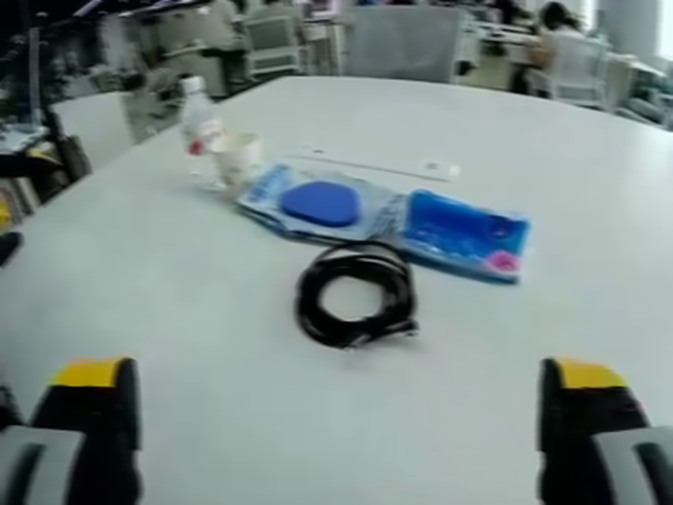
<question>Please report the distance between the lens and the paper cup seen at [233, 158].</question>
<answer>44.5cm</answer>
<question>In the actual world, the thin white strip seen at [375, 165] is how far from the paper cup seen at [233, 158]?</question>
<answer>23.6cm</answer>
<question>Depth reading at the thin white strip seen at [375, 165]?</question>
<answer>55.7cm</answer>
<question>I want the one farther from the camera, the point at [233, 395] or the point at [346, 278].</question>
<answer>the point at [346, 278]</answer>
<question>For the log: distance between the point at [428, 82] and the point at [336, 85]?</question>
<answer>31.1cm</answer>
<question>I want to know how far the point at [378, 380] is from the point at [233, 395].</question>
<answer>12.1cm</answer>
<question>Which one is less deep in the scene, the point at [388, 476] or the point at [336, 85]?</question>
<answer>the point at [388, 476]</answer>
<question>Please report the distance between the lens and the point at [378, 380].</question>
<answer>27.2cm</answer>
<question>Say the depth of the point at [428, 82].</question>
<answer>100.3cm</answer>
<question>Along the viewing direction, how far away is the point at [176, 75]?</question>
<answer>372.0cm</answer>
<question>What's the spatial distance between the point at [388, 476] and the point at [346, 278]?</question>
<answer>20.6cm</answer>
